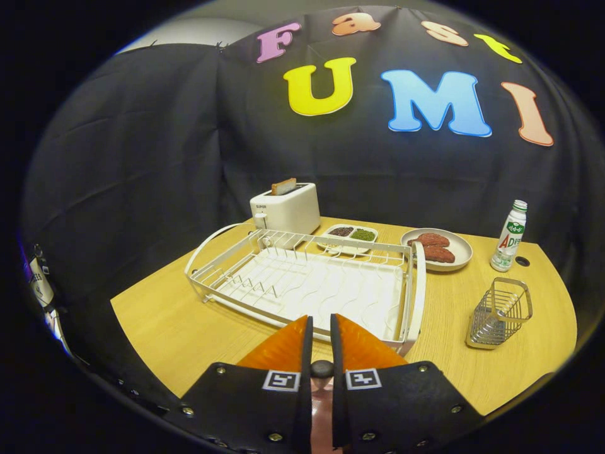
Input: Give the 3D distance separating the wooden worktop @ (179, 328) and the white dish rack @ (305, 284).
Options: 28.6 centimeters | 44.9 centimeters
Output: 28.6 centimeters
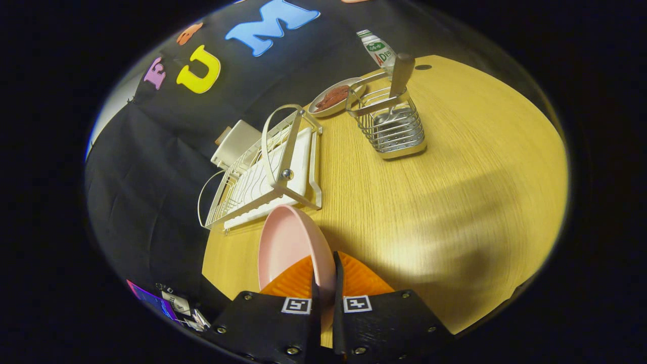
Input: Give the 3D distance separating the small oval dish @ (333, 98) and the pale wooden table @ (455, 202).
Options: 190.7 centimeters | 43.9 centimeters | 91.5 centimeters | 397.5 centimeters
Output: 43.9 centimeters
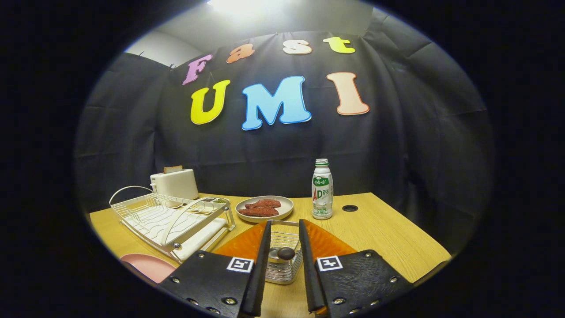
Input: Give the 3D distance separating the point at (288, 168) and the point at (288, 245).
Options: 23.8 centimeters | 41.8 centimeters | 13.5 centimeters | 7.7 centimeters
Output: 41.8 centimeters
